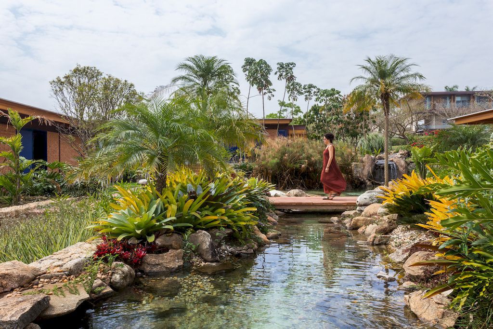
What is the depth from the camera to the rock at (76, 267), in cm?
458.2
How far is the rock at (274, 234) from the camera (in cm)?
853.9
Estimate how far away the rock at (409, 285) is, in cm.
478.9
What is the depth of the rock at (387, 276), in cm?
528.5
